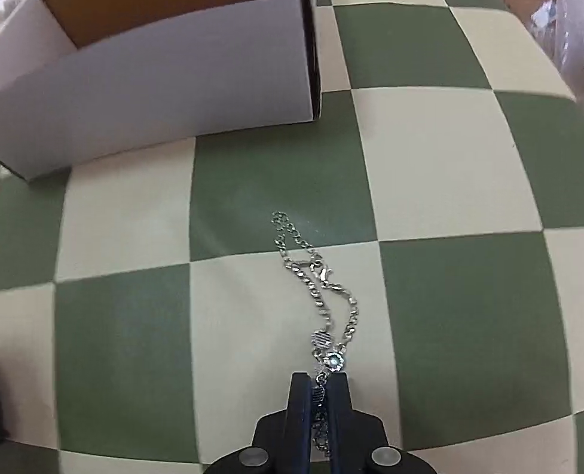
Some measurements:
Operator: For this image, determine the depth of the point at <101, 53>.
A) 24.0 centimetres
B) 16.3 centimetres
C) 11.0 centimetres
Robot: C
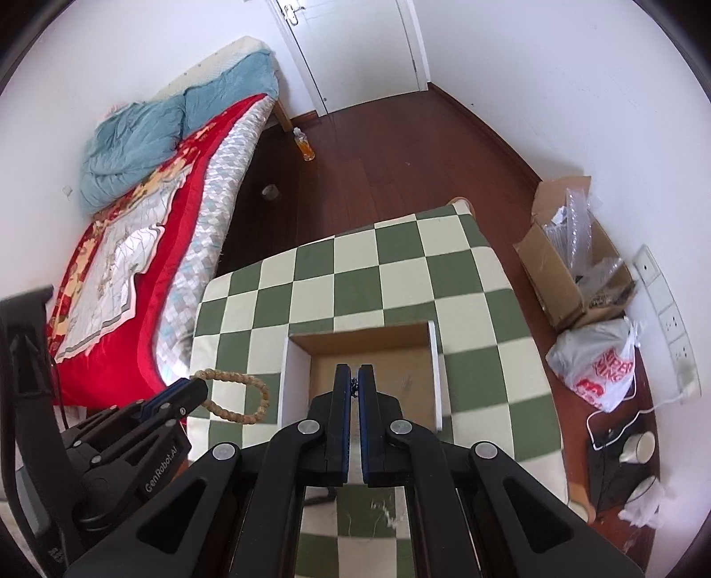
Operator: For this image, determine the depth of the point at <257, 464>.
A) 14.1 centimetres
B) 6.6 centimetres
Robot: B
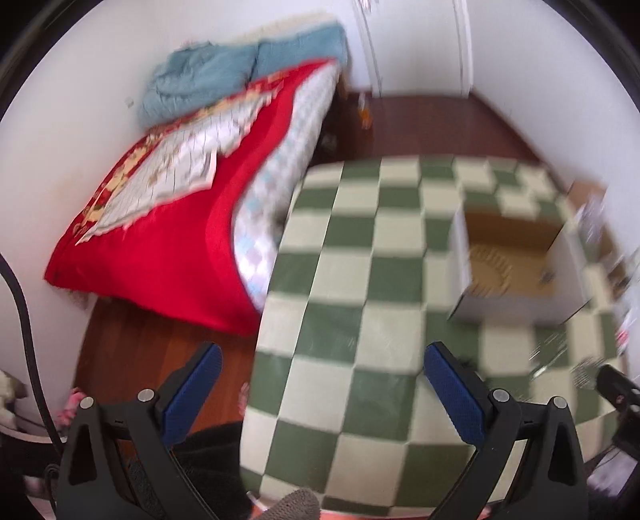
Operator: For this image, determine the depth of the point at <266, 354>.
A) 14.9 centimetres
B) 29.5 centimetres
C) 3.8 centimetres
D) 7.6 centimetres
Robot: B
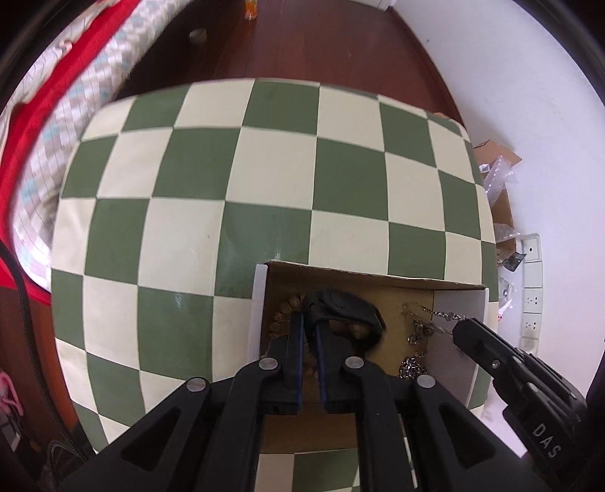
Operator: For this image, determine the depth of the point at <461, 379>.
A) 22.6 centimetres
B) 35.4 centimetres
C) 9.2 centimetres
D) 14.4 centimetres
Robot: D
